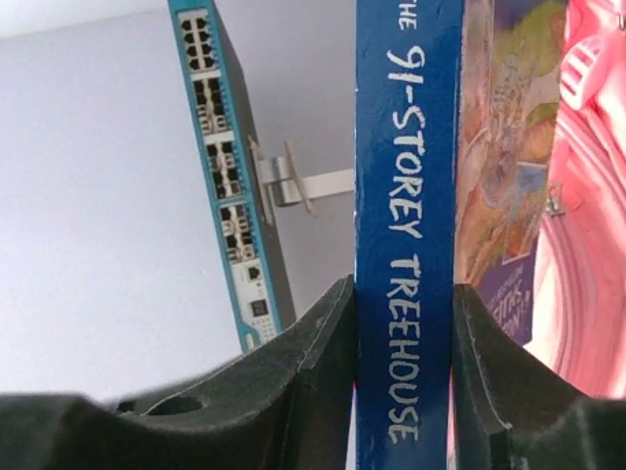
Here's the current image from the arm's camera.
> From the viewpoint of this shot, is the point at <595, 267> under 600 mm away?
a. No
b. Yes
b. Yes
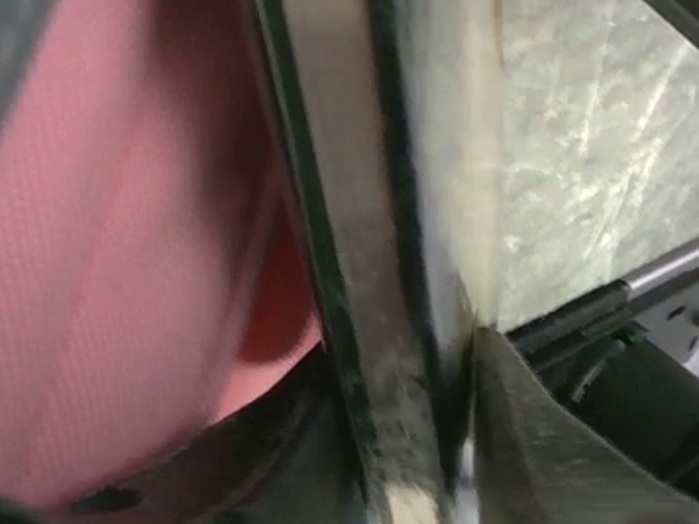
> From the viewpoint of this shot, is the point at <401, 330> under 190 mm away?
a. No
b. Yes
b. Yes
